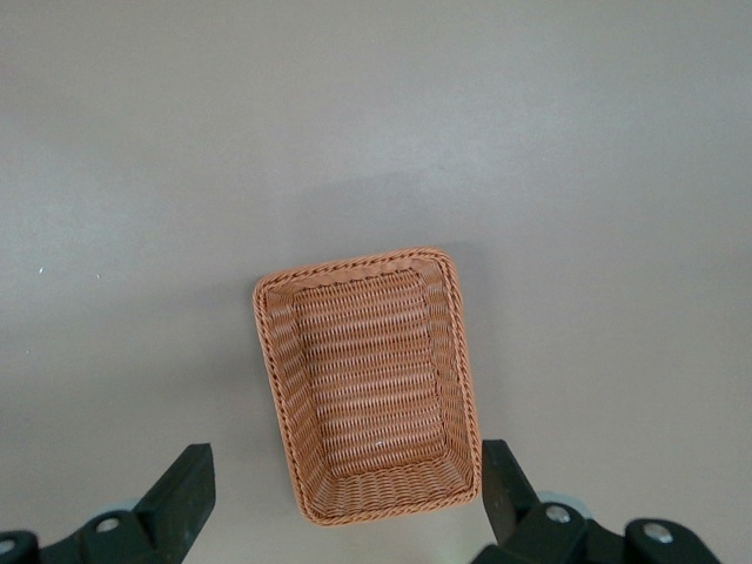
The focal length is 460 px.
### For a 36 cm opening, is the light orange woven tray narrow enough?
yes

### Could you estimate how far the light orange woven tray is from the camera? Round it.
roughly 60 cm

